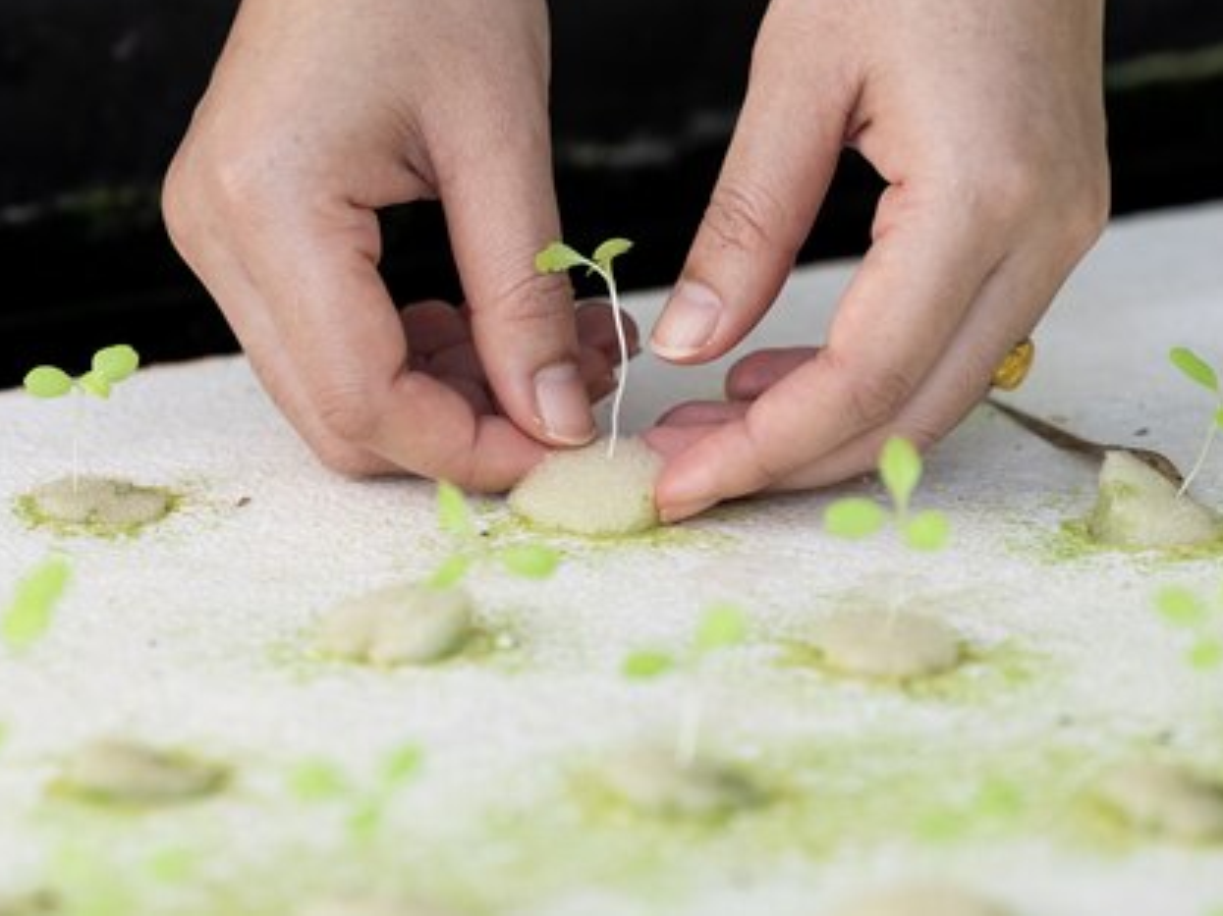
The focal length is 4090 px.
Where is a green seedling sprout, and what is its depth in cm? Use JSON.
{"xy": [617, 310], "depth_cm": 87.9}
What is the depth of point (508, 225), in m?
0.84
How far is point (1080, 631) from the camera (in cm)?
81.0
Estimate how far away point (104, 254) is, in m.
1.13
